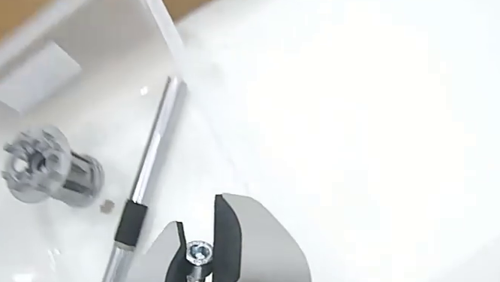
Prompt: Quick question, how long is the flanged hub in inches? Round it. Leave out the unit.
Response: 3

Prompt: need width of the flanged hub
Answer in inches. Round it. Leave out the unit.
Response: 2

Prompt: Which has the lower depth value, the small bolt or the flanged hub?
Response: small bolt

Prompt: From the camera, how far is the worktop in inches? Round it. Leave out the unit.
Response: 10

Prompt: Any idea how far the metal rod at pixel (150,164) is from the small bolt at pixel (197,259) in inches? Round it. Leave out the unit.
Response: 7

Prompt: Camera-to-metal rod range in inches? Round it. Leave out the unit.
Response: 11

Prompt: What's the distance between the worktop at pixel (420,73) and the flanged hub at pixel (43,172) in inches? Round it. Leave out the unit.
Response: 11

